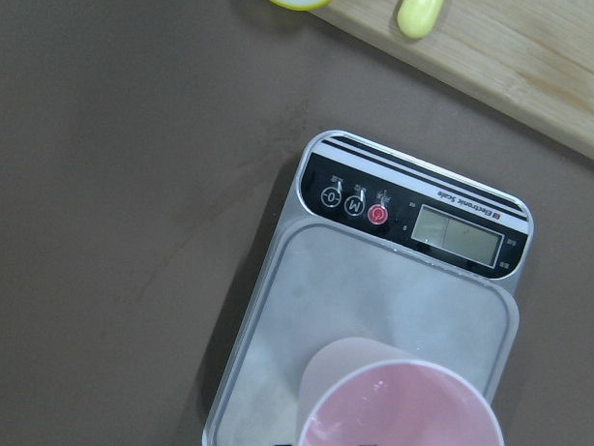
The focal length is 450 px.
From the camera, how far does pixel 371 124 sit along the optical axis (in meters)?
0.284

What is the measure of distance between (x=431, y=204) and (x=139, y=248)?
175 mm

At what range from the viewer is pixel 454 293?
9.87 inches

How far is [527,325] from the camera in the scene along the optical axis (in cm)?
29.5

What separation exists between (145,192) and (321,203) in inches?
4.12

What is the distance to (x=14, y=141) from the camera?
25.9 cm

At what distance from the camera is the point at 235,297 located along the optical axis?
272 millimetres

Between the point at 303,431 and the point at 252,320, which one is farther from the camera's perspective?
the point at 252,320

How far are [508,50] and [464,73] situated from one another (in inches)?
1.26

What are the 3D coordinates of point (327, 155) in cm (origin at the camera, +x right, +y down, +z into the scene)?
(1.7, -3.9, 25.8)

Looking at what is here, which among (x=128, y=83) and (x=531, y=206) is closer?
(x=128, y=83)

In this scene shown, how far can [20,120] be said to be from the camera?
259 mm

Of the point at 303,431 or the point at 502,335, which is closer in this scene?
the point at 303,431

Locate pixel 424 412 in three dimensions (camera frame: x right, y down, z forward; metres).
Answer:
(0.063, 0.094, 0.223)

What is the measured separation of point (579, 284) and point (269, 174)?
8.61 inches

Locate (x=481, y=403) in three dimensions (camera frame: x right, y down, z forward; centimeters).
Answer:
(8.5, 8.4, 20.8)

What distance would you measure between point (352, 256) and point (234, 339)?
90mm

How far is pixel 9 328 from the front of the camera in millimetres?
256

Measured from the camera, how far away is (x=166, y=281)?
267 millimetres

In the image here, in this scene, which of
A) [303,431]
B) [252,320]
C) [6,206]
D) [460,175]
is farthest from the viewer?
[460,175]

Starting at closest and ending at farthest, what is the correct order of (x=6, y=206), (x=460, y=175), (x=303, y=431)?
(x=303, y=431) → (x=6, y=206) → (x=460, y=175)

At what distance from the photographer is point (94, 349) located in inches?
10.29

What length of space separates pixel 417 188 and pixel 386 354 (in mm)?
103
